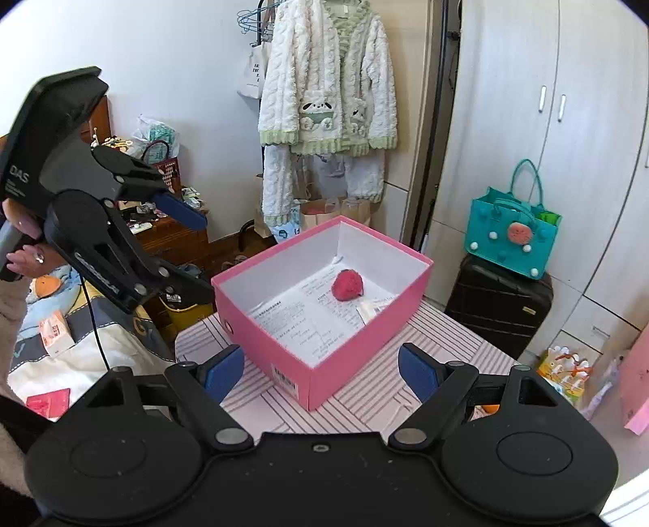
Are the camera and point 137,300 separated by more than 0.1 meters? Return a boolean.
True

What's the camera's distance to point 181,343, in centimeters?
Looks like 44.9 centimeters.

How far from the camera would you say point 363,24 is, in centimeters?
About 80.5 centimeters from the camera.

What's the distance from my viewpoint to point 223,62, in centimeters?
Roughly 113.0 centimeters from the viewpoint.

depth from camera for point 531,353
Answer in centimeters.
Estimated at 107.1 centimeters.

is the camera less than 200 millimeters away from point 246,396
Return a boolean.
False

